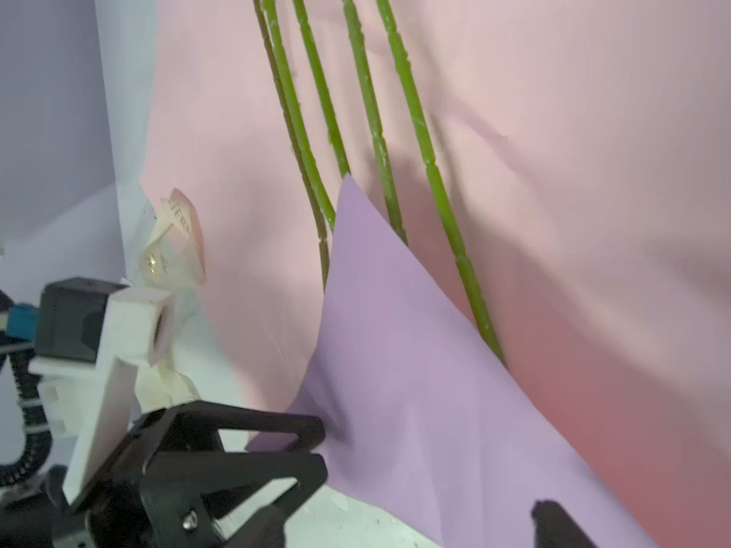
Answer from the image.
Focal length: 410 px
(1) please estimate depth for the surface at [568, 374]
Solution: 13.2 cm.
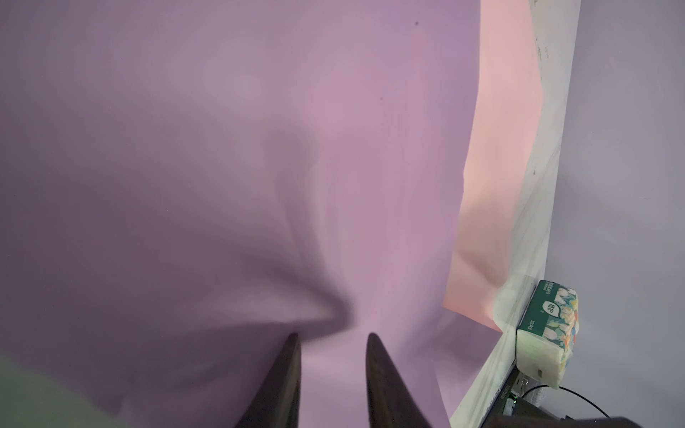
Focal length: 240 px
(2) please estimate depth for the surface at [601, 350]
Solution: 52.2 cm.
